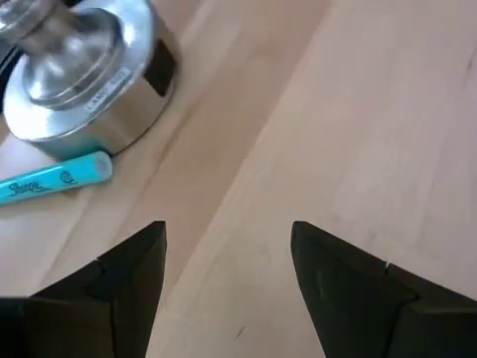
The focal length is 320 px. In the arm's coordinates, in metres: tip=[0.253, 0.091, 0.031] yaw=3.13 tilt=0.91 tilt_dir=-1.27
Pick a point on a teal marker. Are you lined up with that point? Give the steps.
Teal marker: at (85, 170)
Going straight down, the gripper lands at: (249, 266)
Error right in the image: about -0.091 m
Error up in the image: about 0.062 m
Image right, in the arm's axes = (cos(yaw), sin(yaw)) = (cos(3.13), sin(3.13)) = (-1.000, 0.012)
Image up, in the arm's axes = (-sin(yaw), cos(yaw)) = (-0.012, -1.000)
Move = error right * image right + error up * image up = -0.091 * (-1.000, 0.012) + 0.062 * (-0.012, -1.000) = (0.090, -0.063) m
Goal = tip + move = (0.253, 0.091) + (0.090, -0.063) = (0.343, 0.028) m
Length of the move = sqrt(0.090^2 + (-0.063)^2) = 0.110 m
Lined up (within 0.02 m)? 0.110 >= 0.02, so no
